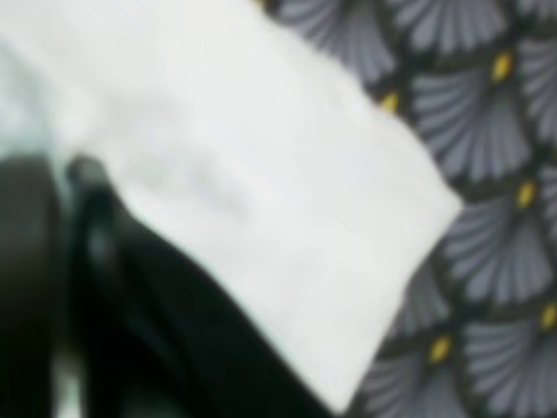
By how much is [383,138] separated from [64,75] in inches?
2.96

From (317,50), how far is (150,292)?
0.096m

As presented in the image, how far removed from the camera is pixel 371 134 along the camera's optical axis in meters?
0.170

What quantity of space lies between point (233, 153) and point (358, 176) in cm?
3.0

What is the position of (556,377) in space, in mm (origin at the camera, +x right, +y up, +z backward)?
(65, -42, -205)

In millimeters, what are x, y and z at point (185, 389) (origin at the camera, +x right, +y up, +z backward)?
(-9, -18, -75)

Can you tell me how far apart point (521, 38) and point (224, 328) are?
13.6cm

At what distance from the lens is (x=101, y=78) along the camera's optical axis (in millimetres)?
128

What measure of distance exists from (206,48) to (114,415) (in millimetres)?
75

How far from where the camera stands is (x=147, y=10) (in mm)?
137

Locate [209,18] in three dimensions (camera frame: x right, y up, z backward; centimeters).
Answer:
(-1.4, 3.7, -14.7)

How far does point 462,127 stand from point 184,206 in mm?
79

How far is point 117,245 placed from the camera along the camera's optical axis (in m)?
0.093

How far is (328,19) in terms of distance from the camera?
17.0 cm

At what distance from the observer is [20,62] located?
0.385 ft

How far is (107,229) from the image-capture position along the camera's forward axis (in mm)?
96

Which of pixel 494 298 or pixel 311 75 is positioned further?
pixel 494 298

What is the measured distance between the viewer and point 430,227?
179 millimetres

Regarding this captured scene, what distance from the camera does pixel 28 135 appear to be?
0.388ft
